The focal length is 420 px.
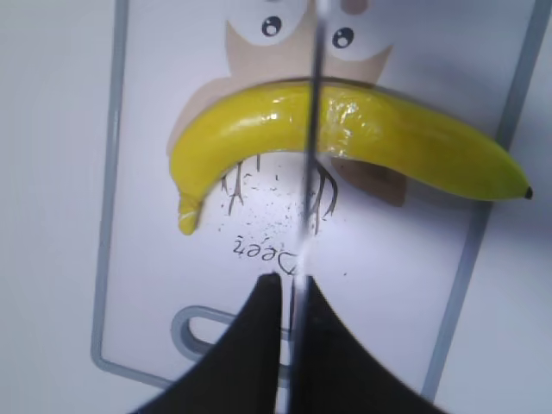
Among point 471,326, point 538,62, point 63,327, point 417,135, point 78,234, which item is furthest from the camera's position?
point 63,327

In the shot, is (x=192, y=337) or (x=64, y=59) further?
(x=192, y=337)

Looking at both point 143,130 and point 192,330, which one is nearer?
point 143,130

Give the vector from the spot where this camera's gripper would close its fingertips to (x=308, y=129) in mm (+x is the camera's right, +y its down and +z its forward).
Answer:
(12, -64, 85)

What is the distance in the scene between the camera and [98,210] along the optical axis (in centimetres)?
28.0

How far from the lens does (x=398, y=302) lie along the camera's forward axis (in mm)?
251

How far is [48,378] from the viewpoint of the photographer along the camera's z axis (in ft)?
1.061

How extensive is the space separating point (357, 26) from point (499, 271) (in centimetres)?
15.6

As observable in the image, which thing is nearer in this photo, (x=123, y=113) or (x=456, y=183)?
(x=456, y=183)

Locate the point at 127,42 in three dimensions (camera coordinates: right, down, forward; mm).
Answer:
(-88, -89, 249)

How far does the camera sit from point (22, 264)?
0.304 metres

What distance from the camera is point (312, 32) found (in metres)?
0.227

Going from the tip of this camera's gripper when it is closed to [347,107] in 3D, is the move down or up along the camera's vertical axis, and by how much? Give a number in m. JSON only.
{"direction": "up", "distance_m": 0.073}

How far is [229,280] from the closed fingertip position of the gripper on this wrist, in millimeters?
156

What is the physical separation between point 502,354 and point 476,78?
0.159 meters

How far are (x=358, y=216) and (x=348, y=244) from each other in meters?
0.019

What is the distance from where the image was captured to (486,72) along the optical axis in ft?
0.711

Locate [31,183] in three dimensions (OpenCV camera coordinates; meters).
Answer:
(-0.166, -0.008, 0.287)

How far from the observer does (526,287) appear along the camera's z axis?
0.239 m

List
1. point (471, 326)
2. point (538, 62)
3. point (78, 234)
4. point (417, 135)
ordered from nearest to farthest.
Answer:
point (417, 135) → point (538, 62) → point (471, 326) → point (78, 234)

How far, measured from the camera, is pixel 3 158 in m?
0.286

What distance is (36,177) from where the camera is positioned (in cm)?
28.5

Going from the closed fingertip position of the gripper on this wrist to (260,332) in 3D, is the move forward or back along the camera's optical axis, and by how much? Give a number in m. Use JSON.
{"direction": "back", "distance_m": 0.034}

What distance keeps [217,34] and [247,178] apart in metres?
0.082

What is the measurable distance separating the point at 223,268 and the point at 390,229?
0.106m

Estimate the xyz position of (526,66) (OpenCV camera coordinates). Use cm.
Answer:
(12.4, -6.4, 21.3)
